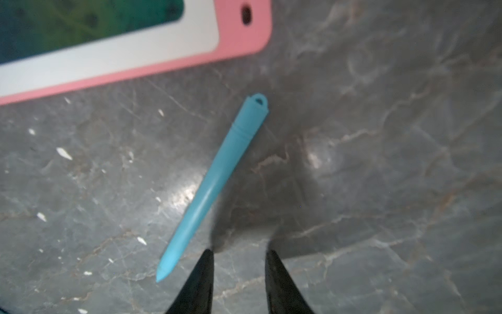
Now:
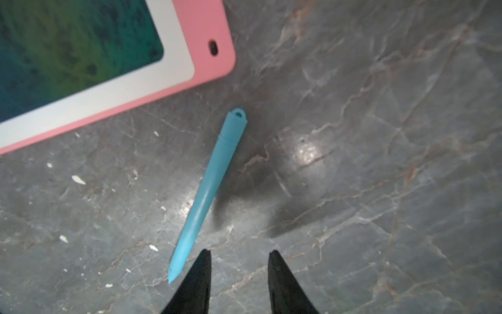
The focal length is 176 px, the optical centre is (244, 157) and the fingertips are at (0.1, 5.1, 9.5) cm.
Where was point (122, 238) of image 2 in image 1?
[108, 225]
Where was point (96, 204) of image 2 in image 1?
[82, 184]
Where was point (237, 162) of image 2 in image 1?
[250, 159]
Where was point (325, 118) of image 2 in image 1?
[362, 123]
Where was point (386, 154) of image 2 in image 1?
[423, 175]
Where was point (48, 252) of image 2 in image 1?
[23, 229]
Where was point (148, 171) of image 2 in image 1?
[146, 154]
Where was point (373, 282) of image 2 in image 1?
[376, 310]
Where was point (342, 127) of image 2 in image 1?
[380, 137]
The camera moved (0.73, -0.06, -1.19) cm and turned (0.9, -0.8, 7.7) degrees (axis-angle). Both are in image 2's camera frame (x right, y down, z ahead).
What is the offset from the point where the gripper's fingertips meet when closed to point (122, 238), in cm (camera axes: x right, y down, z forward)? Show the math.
Match in image 1: (108, 225)
Lens distortion: small
Corrected for the turn = (108, 225) rotated by (-0.9, 0.8, -7.7) degrees = (121, 245)
Shift in y = 245 - 238 = 7 px, too small to triangulate
Depth ~ 11.1 cm
Right of the camera ~ -7.7 cm
Down from the camera ~ 4.8 cm
From the fingertips = (right, down, depth) - fingertips = (-7.7, 4.8, 11.1) - (0.1, 5.1, 9.5) = (-7.8, -0.3, 1.6) cm
Would closing now pinch that exact spot? no
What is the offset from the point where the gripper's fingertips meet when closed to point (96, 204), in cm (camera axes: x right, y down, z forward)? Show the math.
Match in image 1: (82, 184)
Lens distortion: small
Corrected for the turn = (82, 184) rotated by (-0.9, 0.8, -7.7) degrees = (91, 208)
Shift in x = 91 - 96 = -5 px, too small to triangulate
Depth ~ 10.1 cm
Right of the camera ~ -8.5 cm
Down from the camera ~ 2.5 cm
From the fingertips = (right, down, depth) - fingertips = (-8.5, 2.5, 10.1) - (0.1, 5.1, 9.5) = (-8.6, -2.6, 0.6) cm
Would closing now pinch that exact spot? no
